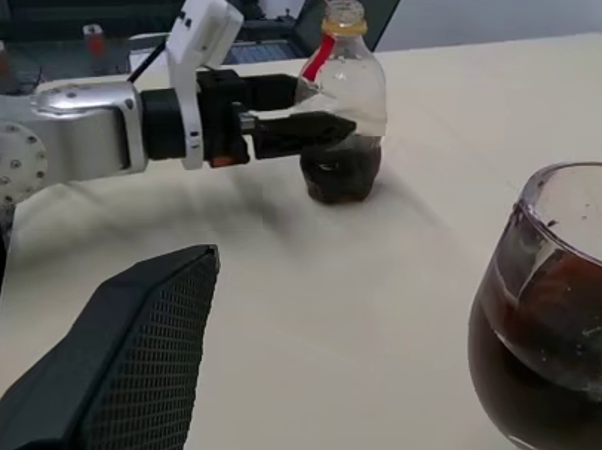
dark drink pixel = (546, 372)
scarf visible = no
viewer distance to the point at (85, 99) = 385 millimeters
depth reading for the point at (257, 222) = 454 millimeters
